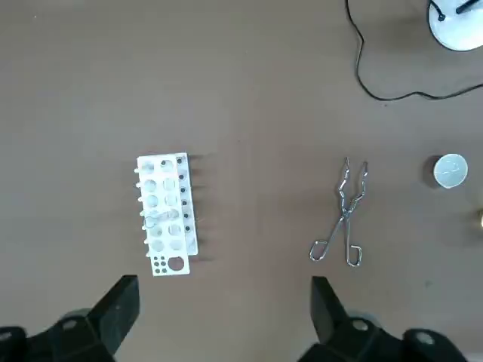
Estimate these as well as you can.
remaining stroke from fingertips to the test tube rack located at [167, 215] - 37 centimetres.
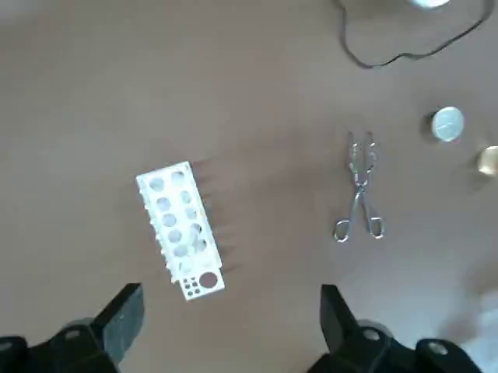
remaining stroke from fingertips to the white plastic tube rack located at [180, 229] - 33 centimetres.
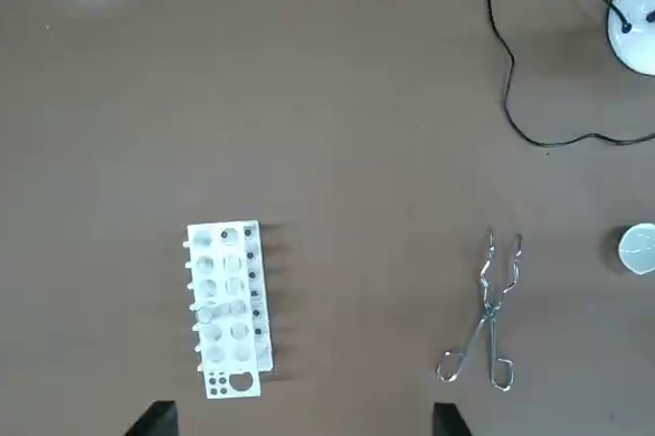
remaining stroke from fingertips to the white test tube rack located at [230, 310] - 38 centimetres.
